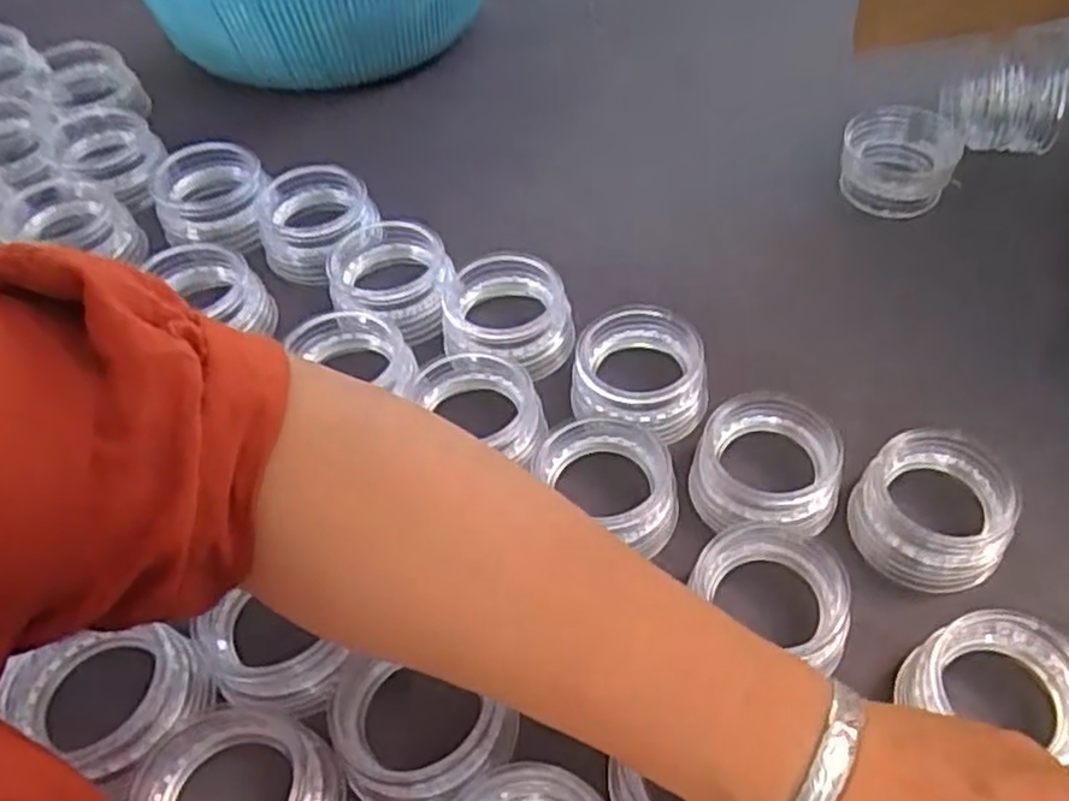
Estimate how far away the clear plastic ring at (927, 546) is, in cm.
36.4
